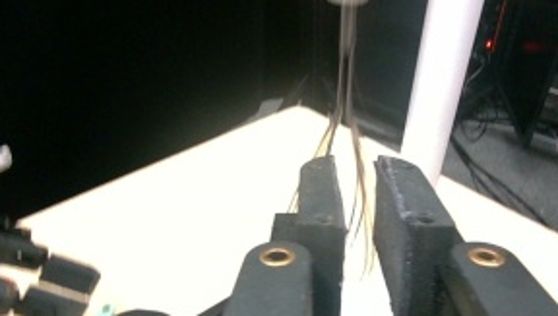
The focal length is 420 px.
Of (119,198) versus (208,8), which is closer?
(119,198)

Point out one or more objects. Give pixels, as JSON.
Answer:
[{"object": "whisk", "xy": [347, 78]}]

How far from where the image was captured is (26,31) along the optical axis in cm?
104.3

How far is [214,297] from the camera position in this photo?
404mm

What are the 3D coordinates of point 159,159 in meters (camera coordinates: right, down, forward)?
(-0.394, 0.007, 1.449)

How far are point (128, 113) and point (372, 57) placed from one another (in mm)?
880

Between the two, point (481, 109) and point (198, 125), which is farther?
point (481, 109)

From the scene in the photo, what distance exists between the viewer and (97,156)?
1.297 m

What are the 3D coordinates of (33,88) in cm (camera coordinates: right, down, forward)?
(-60.7, -17.3, 110.6)

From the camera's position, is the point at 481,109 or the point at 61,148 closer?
the point at 61,148

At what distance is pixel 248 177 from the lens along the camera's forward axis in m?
0.565

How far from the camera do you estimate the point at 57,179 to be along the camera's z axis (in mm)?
1248

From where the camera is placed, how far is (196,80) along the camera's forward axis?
4.642 feet

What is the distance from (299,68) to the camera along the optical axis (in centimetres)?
172.4

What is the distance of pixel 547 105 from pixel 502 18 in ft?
1.727

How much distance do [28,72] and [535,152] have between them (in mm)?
1783

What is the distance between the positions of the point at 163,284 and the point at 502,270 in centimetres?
40.4

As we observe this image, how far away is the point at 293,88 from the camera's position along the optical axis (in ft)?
5.634
